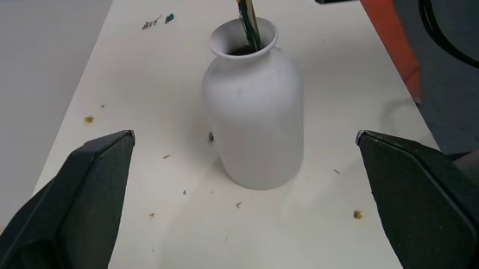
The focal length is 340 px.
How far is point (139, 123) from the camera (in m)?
0.37
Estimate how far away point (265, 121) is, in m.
0.24
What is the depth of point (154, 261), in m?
0.26
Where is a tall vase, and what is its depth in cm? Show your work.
Position in the image: (252, 92)
Opposite edges: (204, 103), (302, 103)
Size in pixels = 302 - 204 = 98 px
Physical size: about 7.2 cm
Depth = focal length * physical size / size in pixels = 340 * 7.2 / 98 = 25.0 cm
